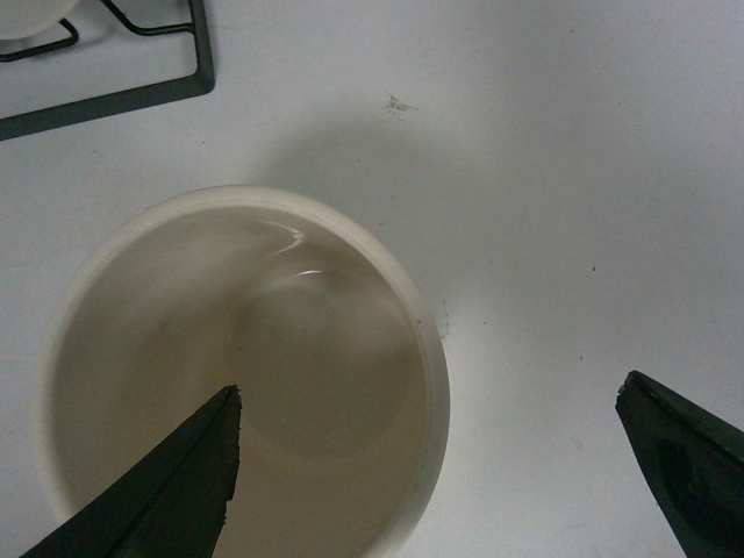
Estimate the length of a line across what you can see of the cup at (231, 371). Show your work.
True size ≈ 9.2 cm
Opposite edges: (46, 348), (448, 399)
Size in the image = √((448 - 46)² + (399 - 348)²) = 405 px
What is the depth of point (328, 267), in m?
0.189
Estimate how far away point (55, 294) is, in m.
0.203
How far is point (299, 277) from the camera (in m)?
0.191
